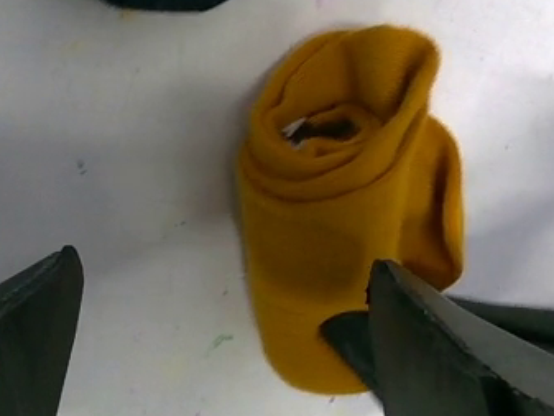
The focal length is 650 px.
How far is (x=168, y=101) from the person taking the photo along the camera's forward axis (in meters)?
0.166

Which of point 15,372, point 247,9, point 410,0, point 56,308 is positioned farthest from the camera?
point 410,0

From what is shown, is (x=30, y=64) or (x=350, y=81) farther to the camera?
(x=350, y=81)

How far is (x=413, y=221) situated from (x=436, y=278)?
23 mm

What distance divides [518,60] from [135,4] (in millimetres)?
161

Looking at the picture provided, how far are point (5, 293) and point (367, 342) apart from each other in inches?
4.22

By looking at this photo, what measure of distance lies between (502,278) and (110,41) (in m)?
0.215

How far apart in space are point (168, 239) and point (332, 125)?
5.7cm

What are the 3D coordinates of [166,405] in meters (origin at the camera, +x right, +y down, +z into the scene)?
(-0.036, 0.064, 0.208)

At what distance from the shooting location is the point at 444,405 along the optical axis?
0.096m

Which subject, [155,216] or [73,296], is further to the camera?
[155,216]

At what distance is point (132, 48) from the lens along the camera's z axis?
15.5 cm

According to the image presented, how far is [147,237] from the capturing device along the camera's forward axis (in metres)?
0.179

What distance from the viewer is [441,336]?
0.320 ft

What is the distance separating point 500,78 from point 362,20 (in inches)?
2.94

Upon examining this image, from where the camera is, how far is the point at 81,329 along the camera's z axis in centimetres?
17.8

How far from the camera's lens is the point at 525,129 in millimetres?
261

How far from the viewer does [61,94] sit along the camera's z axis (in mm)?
149

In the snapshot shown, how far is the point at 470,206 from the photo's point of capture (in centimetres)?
26.0

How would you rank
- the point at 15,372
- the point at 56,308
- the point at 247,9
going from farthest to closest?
1. the point at 247,9
2. the point at 56,308
3. the point at 15,372

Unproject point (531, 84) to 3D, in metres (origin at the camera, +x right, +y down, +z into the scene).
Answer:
(0.099, -0.048, 0.252)

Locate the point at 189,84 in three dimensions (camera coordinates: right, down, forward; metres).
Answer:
(-0.023, -0.032, 0.168)
